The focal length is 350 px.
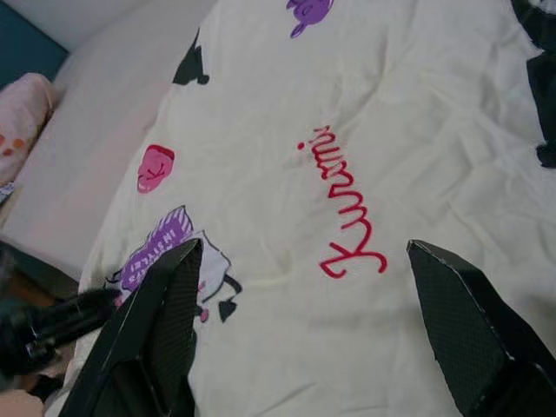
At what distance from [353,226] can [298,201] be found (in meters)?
0.057

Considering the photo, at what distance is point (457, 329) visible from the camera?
0.270ft

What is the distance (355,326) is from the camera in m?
0.200

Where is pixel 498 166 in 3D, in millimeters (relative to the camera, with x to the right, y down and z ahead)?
(127, -23, 200)

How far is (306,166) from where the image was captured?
29.4cm

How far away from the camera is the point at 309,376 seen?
8.07 inches

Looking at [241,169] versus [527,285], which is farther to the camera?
[241,169]

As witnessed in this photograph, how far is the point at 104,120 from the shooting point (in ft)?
2.854

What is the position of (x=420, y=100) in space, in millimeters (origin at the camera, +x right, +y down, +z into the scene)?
(105, -78, 256)

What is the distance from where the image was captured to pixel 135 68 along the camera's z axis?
87.3 centimetres

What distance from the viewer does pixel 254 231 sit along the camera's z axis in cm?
29.4

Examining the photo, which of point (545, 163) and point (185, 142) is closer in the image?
point (545, 163)

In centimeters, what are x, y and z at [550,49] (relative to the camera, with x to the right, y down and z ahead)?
(17.1, -9.8, 21.8)

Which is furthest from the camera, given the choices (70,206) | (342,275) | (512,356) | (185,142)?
(70,206)

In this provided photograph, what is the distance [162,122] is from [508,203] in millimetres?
463

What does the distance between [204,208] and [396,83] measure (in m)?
0.212

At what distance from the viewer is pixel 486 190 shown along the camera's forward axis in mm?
196

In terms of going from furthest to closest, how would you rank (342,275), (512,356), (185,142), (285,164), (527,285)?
(185,142), (285,164), (342,275), (527,285), (512,356)

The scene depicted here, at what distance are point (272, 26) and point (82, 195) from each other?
61.6cm

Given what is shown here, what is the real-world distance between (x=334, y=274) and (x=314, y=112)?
0.537 feet

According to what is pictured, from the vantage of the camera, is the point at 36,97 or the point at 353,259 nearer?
the point at 353,259

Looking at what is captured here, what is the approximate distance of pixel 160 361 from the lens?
2.90 inches

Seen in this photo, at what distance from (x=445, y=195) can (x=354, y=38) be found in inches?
8.12
